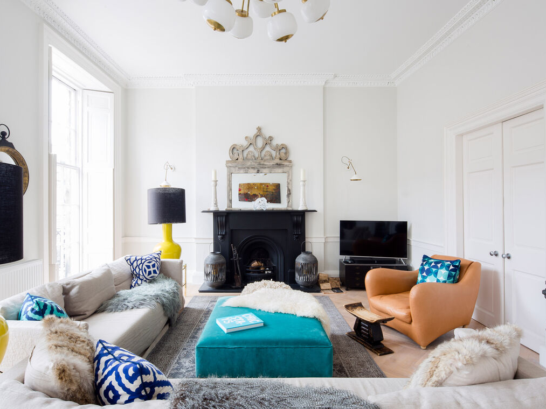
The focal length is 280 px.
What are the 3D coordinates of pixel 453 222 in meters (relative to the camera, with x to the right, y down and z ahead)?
(2.16, 0.22, 3.47)

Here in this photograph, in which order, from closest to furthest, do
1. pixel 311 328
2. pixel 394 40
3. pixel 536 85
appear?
1. pixel 311 328
2. pixel 536 85
3. pixel 394 40

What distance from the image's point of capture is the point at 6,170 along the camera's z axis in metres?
0.90

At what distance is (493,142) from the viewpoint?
300cm

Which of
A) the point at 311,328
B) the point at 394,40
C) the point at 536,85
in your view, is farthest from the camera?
the point at 394,40

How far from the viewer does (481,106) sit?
120 inches

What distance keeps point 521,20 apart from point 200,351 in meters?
3.79

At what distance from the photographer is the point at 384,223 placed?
4342 mm

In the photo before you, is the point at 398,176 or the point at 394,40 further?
the point at 398,176

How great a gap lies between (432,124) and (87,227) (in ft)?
16.9

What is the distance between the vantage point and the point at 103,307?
2.29 metres

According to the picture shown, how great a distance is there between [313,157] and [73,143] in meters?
3.64

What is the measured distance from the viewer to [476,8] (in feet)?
9.84

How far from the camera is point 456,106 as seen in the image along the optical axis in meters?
3.39

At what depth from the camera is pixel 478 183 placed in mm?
3217

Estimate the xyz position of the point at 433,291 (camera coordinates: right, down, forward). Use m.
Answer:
(1.41, 0.77, 2.53)

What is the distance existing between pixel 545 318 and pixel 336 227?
2.62m

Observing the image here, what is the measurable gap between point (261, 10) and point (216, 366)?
2.45 metres

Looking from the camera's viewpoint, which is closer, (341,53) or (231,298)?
(231,298)

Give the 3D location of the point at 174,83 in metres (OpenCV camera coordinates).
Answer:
(-1.63, -2.00, 4.54)

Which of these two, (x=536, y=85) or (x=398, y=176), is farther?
(x=398, y=176)

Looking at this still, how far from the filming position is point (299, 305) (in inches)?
91.0

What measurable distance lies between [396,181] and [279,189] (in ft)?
6.44
